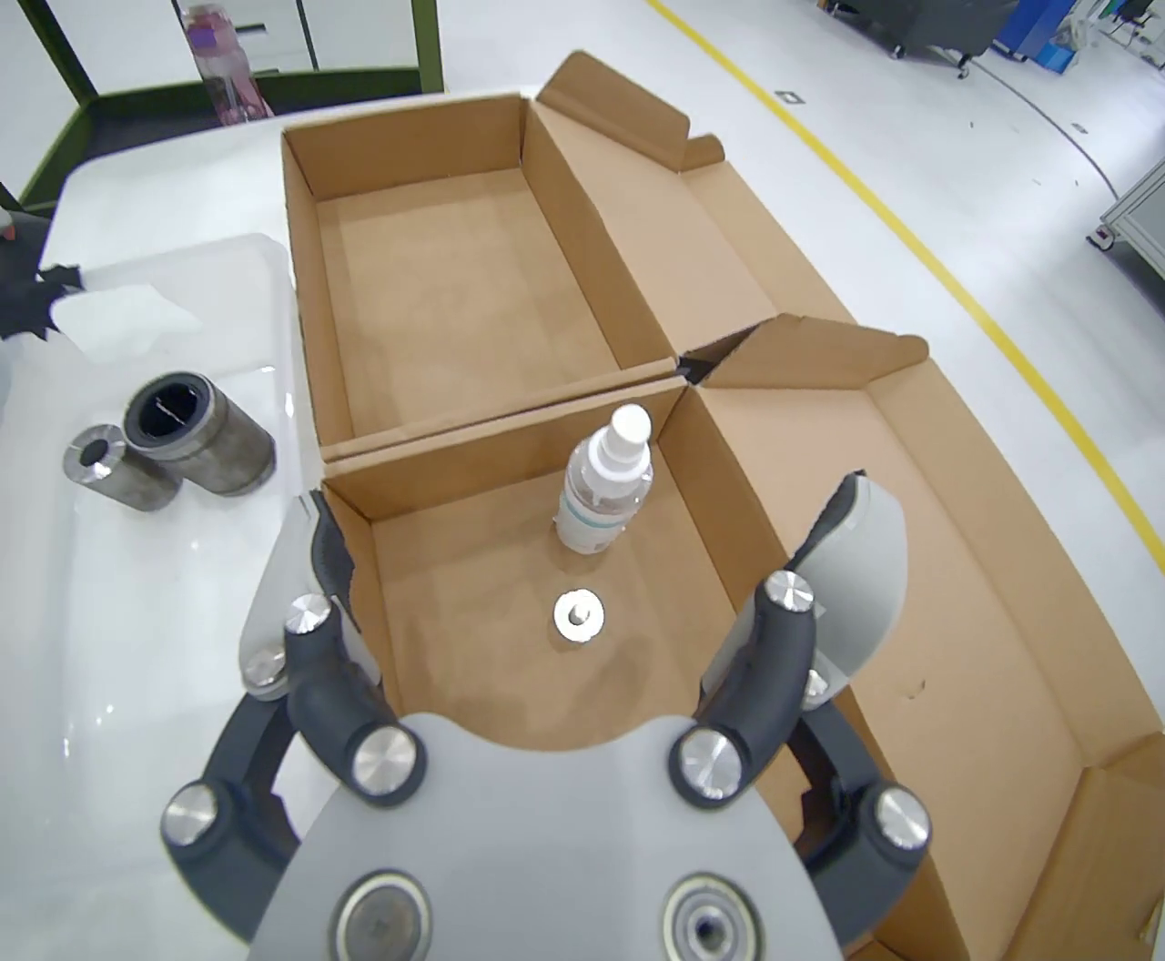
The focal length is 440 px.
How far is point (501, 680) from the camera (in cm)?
24.9
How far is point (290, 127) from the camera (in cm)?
34.2
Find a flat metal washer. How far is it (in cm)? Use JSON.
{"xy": [580, 617], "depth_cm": 26.4}
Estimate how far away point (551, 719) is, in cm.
24.2
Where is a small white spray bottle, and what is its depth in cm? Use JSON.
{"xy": [603, 482], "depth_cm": 18.4}
